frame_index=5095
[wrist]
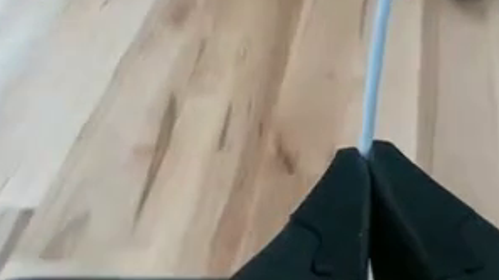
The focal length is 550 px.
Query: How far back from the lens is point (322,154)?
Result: 307 mm
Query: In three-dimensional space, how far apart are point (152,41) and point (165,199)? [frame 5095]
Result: 152 mm
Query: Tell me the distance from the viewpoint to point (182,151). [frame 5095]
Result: 341 mm
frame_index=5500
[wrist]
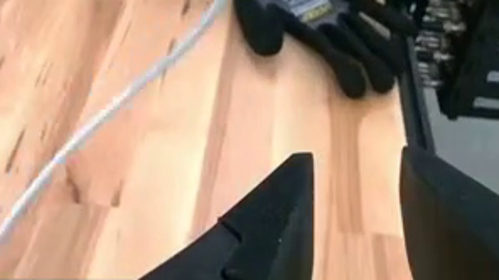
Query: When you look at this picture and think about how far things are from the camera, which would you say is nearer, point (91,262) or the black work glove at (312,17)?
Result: point (91,262)
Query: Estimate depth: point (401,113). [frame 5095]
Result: 309 mm
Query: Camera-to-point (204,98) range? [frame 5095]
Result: 364 mm
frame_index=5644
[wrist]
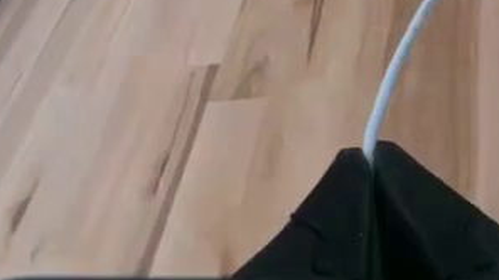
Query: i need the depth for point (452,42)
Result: 278 mm
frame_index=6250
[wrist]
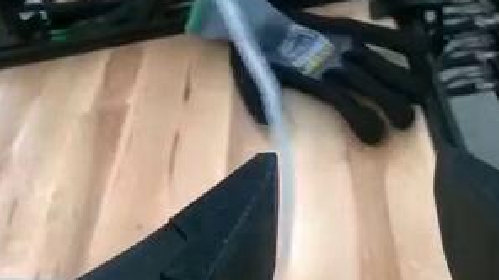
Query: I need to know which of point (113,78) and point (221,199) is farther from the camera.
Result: point (113,78)
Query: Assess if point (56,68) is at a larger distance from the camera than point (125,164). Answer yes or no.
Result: yes
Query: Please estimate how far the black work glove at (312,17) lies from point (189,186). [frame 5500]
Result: 189 mm
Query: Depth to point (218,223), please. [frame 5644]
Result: 304 mm
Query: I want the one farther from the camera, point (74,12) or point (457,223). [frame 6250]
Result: point (74,12)
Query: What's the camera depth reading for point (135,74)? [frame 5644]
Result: 416 mm
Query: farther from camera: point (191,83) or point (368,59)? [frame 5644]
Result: point (191,83)
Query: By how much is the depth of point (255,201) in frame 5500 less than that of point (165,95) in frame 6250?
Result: 379 mm
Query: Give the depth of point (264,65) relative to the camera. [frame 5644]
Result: 347 mm
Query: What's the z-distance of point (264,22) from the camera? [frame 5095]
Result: 399 mm
